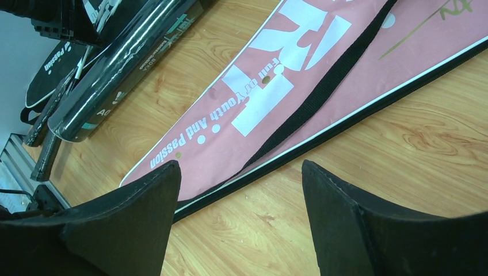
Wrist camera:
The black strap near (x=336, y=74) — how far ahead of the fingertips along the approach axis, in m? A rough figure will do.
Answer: 0.14 meters or so.
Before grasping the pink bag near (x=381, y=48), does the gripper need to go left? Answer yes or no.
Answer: No.
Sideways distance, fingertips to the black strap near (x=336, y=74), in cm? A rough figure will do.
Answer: 11 centimeters to the right to line up with the black strap near (x=336, y=74).
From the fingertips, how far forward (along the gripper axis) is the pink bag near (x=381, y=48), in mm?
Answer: 149 millimeters ahead.
